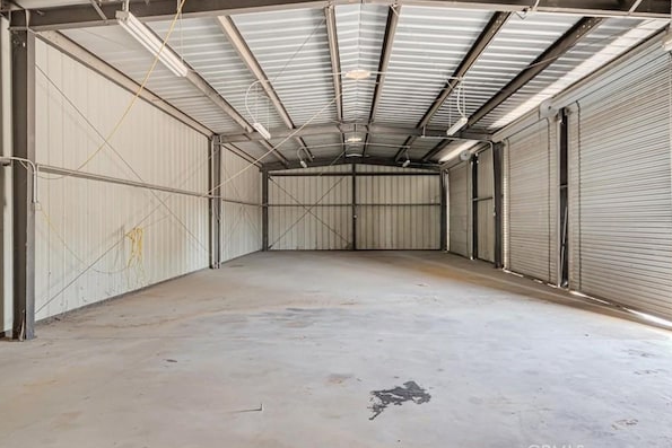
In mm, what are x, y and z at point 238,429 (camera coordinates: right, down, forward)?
(-607, 1285, 2458)

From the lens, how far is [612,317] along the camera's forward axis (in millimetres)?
5227

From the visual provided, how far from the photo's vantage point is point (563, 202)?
24.2ft

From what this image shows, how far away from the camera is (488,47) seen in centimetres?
582

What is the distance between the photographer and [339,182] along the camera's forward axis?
56.9ft

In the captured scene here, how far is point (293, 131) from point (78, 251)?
21.7 ft

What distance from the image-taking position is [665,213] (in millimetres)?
4905

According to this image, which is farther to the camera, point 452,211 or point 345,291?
point 452,211

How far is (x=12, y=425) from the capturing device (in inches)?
99.4

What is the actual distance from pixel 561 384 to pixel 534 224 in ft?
20.4

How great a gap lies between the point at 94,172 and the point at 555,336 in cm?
674

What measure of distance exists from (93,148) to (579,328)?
7.23 metres

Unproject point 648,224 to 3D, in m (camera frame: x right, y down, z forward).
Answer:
(4.19, 0.00, 5.18)

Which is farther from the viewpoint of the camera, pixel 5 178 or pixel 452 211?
pixel 452 211

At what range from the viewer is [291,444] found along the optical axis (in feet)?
7.54

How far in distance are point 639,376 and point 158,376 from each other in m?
4.05

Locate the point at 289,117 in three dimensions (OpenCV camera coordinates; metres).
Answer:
(-1.20, -2.76, 10.12)

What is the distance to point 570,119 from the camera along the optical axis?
7048mm

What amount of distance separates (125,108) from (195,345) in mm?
4791

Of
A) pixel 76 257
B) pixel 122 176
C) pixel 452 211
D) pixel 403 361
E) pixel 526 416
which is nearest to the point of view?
pixel 526 416

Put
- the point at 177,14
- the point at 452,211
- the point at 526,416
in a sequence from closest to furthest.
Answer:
the point at 526,416, the point at 177,14, the point at 452,211

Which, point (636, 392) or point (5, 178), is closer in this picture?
point (636, 392)

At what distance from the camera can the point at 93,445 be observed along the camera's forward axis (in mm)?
2302
